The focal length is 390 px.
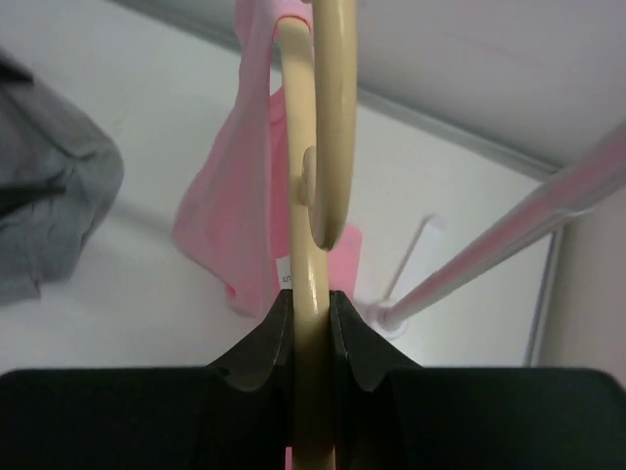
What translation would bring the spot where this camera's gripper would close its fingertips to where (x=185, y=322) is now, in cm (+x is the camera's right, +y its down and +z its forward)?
(-19.1, 9.7, 40.1)

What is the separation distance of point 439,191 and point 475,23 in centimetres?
25.3

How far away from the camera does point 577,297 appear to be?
0.58 metres

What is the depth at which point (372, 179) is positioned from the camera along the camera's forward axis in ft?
2.12

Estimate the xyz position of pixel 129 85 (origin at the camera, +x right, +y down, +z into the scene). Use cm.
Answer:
(-32.6, -26.4, 65.3)

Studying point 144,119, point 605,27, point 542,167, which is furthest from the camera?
point 542,167

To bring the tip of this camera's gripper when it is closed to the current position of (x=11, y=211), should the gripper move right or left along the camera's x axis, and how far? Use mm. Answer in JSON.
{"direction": "left", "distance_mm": 216}

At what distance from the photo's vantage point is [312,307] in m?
0.12

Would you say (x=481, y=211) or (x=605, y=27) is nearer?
(x=605, y=27)

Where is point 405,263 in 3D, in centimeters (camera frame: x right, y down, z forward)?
(13.3, 3.7, 60.1)

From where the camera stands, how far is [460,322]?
0.59 m

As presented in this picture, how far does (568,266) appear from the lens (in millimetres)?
624

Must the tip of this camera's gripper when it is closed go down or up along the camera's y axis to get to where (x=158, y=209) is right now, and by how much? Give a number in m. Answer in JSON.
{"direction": "up", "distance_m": 0.069}

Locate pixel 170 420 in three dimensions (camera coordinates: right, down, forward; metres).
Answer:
(-0.012, 0.015, 0.031)

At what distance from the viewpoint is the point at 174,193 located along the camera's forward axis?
1.985ft

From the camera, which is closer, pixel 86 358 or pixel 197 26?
pixel 86 358

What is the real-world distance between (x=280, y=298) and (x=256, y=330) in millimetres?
29

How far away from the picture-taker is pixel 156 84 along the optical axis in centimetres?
65.9

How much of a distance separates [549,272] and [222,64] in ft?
2.18

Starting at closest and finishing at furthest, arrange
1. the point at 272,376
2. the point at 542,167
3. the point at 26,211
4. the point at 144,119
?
the point at 272,376
the point at 26,211
the point at 144,119
the point at 542,167

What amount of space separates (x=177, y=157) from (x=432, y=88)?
17.94 inches

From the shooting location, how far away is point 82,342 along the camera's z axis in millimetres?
530

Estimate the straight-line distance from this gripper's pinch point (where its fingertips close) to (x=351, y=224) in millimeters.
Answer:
474

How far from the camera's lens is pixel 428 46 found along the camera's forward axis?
613 mm

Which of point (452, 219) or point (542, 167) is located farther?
point (542, 167)

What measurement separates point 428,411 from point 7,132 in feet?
2.22

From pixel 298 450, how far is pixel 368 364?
4.6 centimetres
